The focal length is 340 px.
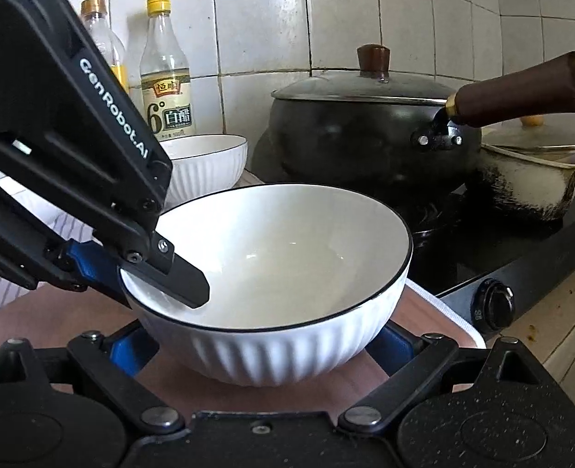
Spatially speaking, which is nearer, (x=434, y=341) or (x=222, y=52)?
(x=434, y=341)

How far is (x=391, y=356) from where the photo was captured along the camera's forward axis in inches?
4.19

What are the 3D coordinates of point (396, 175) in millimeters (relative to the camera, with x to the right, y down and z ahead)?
(105, -56, 317)

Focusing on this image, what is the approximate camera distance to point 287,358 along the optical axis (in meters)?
0.09

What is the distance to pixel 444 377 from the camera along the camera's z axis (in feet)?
0.26

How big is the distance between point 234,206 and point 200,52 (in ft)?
1.24

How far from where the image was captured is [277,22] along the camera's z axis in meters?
0.47

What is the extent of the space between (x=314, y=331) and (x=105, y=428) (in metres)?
0.06

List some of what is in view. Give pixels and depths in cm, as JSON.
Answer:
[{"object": "enamel pot", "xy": [538, 182], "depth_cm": 35.9}]

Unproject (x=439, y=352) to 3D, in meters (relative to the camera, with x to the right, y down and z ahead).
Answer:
(0.041, 0.031, 0.081)

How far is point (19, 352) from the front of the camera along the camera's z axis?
6.3 centimetres

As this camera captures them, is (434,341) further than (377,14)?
No

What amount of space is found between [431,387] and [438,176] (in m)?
0.28

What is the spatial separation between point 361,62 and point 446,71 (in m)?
0.42

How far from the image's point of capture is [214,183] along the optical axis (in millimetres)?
306

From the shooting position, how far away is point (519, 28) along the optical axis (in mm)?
629

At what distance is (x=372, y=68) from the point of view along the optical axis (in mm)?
368

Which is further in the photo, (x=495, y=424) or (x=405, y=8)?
(x=405, y=8)
